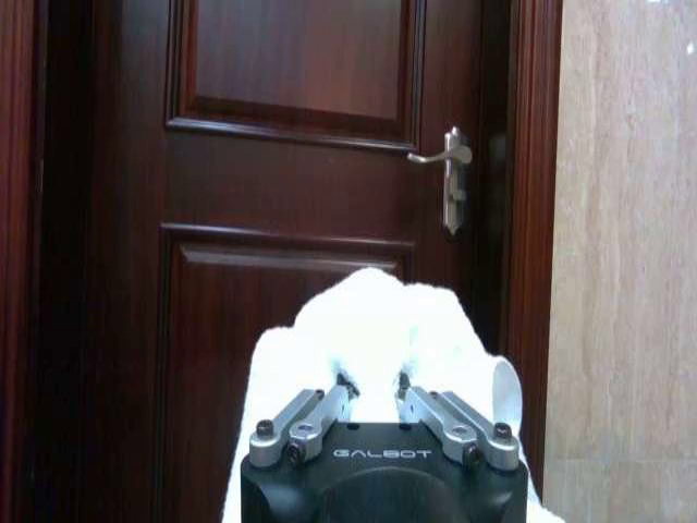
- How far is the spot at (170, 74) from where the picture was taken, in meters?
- 0.615 m
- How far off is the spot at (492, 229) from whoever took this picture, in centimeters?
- 62.2 cm
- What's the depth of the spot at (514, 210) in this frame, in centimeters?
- 57.8 cm
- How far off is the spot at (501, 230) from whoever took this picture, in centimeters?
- 60.0 cm
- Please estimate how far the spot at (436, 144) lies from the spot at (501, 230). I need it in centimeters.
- 17.3 cm
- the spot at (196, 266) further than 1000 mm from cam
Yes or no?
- no
